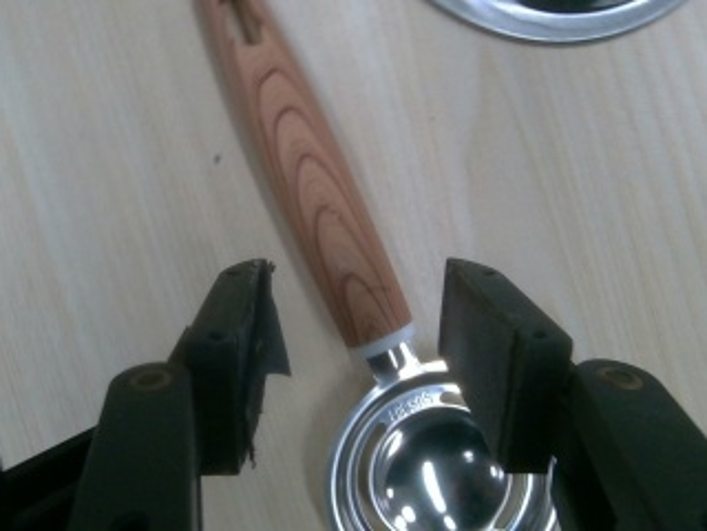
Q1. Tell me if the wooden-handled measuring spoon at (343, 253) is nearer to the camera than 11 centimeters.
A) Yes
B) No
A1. B

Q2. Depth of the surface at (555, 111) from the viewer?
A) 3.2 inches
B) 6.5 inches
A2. B

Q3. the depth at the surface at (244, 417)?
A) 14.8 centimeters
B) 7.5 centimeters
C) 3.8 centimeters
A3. B

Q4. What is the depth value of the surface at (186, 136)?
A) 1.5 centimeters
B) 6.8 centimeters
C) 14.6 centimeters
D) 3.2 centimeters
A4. C

